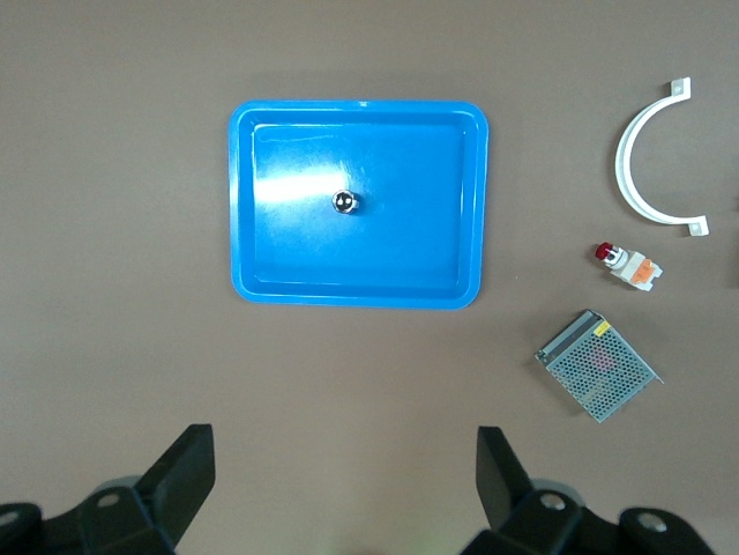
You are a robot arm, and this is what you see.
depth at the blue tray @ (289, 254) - 25 inches
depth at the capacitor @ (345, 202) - 22 inches
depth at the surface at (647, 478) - 25 inches
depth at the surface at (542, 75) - 23 inches
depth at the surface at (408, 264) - 24 inches
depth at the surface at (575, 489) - 26 inches
